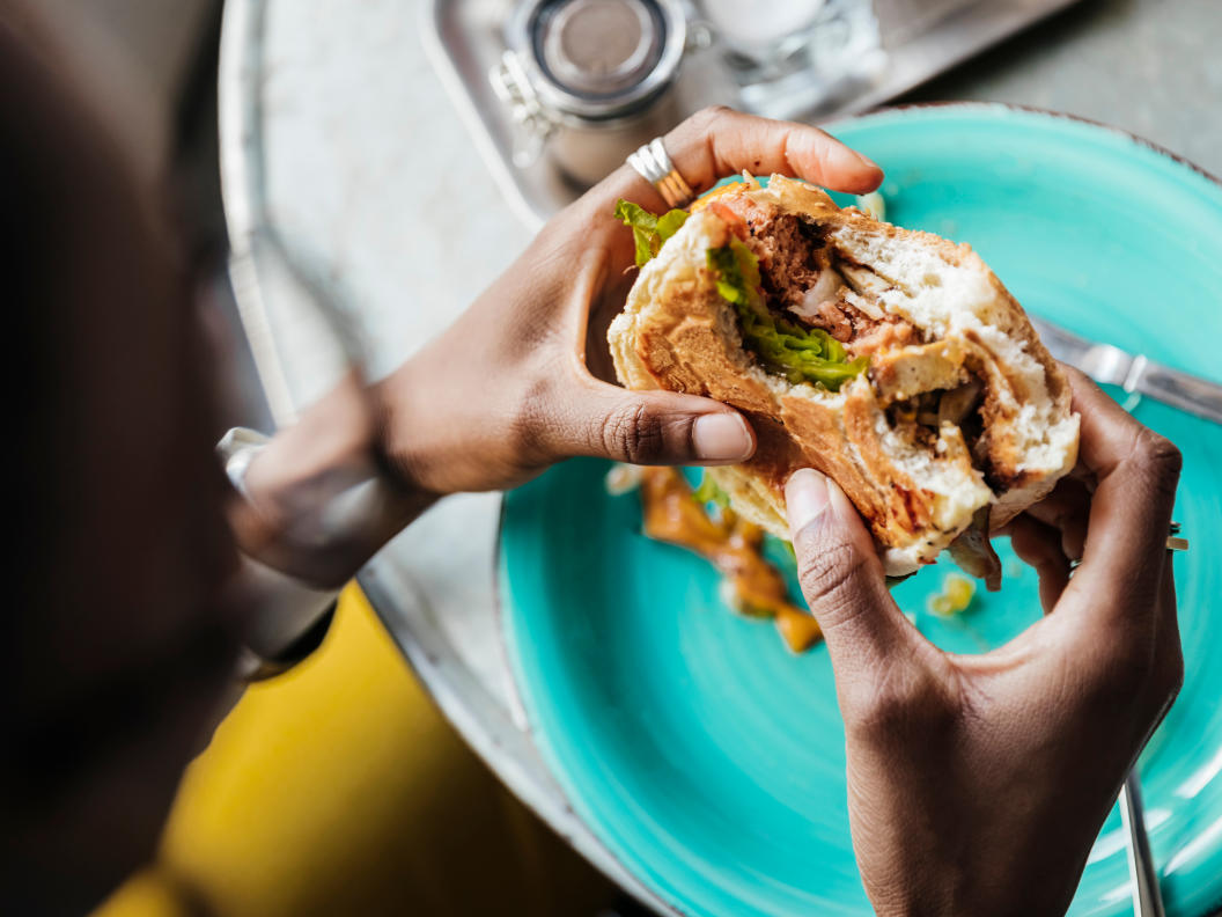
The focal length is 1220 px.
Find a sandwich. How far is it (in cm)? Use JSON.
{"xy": [849, 365], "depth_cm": 29.8}
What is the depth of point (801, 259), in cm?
30.9
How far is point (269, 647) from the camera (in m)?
0.436
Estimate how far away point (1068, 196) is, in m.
0.407
